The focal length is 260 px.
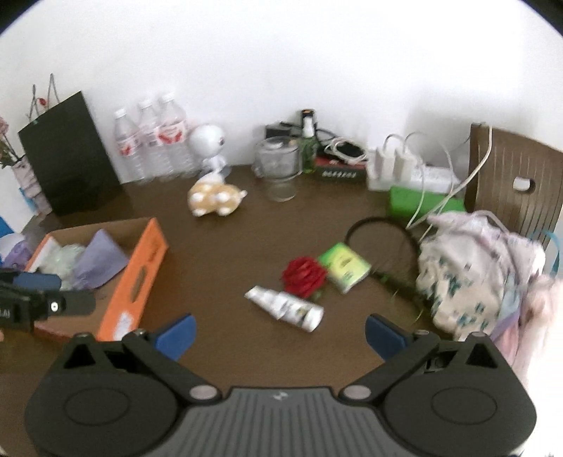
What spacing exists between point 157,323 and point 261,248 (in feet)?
0.68

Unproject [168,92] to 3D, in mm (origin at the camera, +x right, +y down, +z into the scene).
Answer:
(-271, -386, 497)

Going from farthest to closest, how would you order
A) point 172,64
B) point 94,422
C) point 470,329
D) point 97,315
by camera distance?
point 172,64
point 97,315
point 470,329
point 94,422

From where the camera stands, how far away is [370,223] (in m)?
0.45

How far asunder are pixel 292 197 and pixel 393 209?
20.0 cm

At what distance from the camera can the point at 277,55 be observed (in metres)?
0.44

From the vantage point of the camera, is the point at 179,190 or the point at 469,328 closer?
the point at 469,328

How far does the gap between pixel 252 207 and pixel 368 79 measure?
38.8cm

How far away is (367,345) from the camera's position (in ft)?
0.99

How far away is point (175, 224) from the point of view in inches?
19.83

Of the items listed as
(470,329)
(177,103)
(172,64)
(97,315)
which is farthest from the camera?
(177,103)

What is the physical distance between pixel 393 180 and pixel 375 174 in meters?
0.04

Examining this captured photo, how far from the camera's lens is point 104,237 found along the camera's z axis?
16.35 inches

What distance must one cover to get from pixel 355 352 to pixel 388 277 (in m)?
0.12

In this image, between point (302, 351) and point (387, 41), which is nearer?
point (302, 351)

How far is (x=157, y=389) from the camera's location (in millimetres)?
53

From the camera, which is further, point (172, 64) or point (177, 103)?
point (177, 103)

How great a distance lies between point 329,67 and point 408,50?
0.19 m

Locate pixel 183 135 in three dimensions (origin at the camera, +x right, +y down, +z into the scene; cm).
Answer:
(-23.1, -27.8, 54.0)

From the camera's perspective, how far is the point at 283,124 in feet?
1.79

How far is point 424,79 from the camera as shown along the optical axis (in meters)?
0.43

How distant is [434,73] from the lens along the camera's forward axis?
0.42m

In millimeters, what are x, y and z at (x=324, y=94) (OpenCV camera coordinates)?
(96, -357, 502)
